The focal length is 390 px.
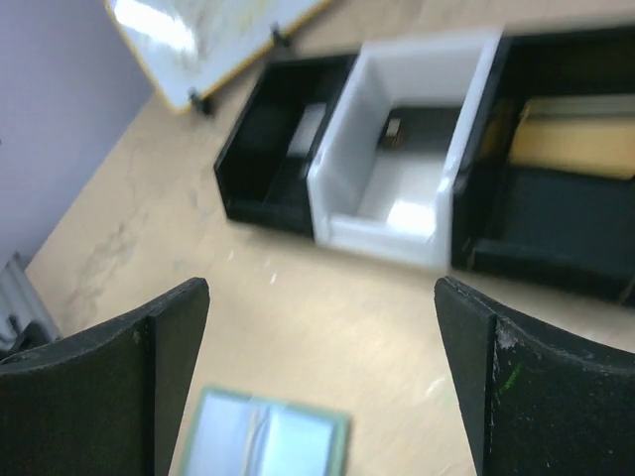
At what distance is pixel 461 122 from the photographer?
27.9cm

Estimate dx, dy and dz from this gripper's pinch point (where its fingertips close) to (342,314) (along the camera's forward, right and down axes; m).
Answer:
(0.199, 0.018, 0.048)

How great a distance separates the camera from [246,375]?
0.37m

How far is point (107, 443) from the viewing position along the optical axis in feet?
0.26

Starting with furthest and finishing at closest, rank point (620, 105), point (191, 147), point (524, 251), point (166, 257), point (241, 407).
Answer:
point (191, 147) → point (166, 257) → point (241, 407) → point (620, 105) → point (524, 251)

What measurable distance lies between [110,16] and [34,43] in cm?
12.6

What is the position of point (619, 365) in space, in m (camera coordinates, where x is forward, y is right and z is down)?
(0.066, 0.051, 0.021)

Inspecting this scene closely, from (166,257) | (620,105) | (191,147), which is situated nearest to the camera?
(620,105)

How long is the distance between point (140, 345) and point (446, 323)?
0.320ft

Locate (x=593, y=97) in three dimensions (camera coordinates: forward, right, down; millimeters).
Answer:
(301, 211, -114)

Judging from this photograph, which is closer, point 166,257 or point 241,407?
point 241,407

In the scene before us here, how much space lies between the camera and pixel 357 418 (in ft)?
1.00

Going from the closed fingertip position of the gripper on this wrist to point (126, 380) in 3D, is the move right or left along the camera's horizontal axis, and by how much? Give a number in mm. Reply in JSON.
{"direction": "left", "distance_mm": 44}

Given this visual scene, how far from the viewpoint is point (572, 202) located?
0.29 m

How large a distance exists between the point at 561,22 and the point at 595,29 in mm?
129

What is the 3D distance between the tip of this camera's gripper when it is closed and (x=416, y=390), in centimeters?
18.7

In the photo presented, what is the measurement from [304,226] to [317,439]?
179mm

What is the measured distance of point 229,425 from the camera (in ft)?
1.16

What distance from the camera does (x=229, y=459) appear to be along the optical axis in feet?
1.11

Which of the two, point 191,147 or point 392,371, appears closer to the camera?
point 392,371

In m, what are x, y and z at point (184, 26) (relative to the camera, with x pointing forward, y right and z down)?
(0.558, -0.203, -0.314)

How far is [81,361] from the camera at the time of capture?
0.07 metres

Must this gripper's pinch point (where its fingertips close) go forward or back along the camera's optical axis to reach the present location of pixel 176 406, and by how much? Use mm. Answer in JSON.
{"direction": "back", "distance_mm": 33}

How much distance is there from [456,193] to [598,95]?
15.2 centimetres

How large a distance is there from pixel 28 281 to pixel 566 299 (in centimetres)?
76.8

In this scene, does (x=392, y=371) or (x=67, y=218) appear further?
(x=67, y=218)

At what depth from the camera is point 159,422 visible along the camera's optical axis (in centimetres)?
10.5
